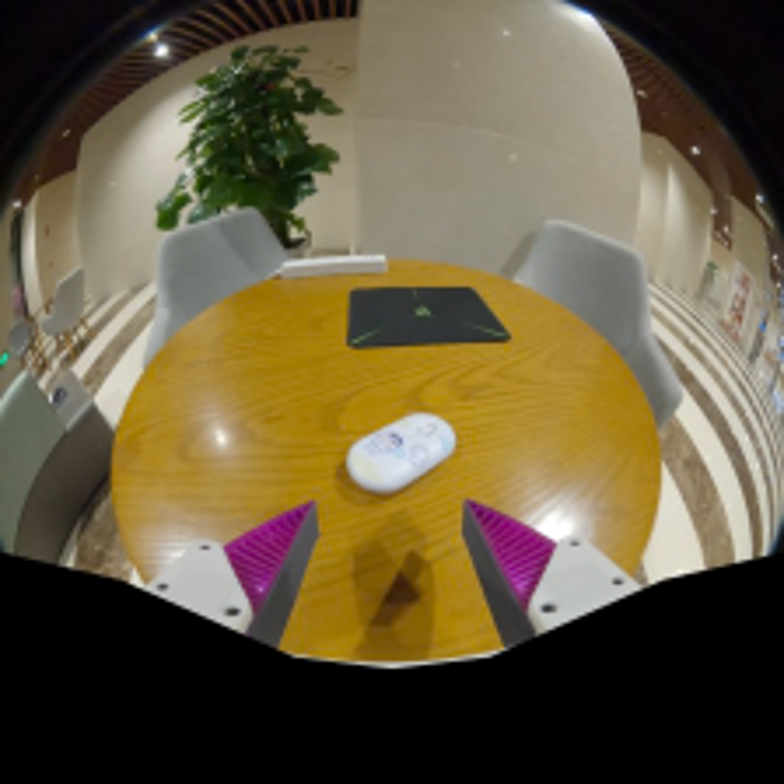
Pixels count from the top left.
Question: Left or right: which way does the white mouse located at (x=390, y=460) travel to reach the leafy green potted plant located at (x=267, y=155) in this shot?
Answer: left

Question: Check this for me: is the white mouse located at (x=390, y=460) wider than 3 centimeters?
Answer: Yes

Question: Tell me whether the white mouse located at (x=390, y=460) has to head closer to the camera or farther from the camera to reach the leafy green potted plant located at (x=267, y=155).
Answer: farther

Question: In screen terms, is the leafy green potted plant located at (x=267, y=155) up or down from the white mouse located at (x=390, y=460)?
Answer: up

